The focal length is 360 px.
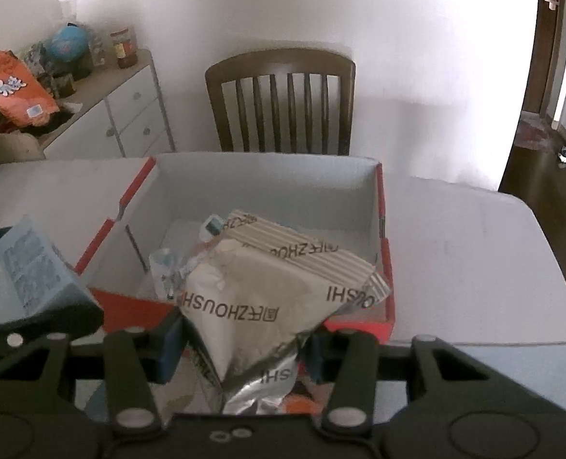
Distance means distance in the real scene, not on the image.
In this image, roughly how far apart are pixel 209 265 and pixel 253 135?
1098 millimetres

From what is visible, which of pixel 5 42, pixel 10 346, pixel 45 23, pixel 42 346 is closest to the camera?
pixel 42 346

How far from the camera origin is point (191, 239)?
18.20 inches

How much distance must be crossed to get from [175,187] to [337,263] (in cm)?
36.4

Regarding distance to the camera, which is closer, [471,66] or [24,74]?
[24,74]

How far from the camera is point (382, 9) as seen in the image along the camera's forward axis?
88.3 cm

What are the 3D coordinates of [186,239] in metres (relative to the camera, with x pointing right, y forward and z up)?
(-0.127, 0.463, -0.014)

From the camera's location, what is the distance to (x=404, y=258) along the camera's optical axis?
1.391 feet

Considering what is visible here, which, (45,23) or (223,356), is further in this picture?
(45,23)

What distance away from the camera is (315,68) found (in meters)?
0.998

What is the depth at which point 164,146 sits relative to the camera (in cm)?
127.8

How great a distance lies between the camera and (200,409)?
30.0cm

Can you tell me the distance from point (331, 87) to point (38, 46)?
3.257 feet

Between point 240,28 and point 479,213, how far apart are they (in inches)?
35.40

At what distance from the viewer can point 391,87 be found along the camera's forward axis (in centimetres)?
105.4

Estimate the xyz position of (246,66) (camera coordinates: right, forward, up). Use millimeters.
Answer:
(-101, 991, 487)

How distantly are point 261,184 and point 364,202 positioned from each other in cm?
12.6

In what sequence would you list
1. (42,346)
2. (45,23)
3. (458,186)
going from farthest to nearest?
(45,23) > (458,186) > (42,346)

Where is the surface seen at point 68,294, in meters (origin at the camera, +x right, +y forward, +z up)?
(-0.093, 0.136, -0.029)

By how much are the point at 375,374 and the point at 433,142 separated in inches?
48.82

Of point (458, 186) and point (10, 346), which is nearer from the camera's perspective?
point (10, 346)

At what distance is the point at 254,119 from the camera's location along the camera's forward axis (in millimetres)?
1142

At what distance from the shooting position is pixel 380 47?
3.173 feet
